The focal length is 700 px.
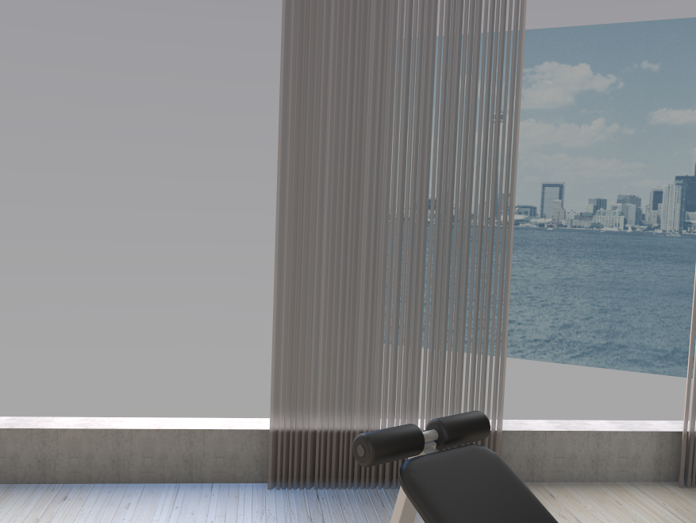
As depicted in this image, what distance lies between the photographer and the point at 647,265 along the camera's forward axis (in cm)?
3010

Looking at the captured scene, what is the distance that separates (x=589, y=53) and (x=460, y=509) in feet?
105

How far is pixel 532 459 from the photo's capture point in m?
3.49

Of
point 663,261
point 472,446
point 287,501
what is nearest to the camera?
point 472,446

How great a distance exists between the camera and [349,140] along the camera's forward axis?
10.5 ft

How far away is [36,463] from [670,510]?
2903mm

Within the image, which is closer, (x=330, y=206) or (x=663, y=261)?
(x=330, y=206)

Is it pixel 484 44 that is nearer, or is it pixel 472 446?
pixel 472 446

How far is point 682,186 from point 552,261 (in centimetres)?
601

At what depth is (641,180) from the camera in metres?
30.0

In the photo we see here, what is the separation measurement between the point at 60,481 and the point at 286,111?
78.2 inches

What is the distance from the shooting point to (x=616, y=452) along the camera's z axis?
3.54m

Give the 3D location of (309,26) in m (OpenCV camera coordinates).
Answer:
(-0.17, -1.04, 3.13)

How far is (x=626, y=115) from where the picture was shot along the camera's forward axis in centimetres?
3015

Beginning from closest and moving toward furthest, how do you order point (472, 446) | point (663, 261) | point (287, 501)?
point (472, 446) < point (287, 501) < point (663, 261)

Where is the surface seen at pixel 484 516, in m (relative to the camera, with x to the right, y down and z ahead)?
(0.32, 0.60, 1.65)

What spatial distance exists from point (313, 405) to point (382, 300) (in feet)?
1.93

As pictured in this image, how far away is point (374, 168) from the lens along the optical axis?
321 cm

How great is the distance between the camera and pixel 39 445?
10.4ft

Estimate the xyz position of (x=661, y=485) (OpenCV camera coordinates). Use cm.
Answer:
(156, 112, 354)

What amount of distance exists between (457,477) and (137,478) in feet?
6.65

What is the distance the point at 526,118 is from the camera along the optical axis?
31721 mm
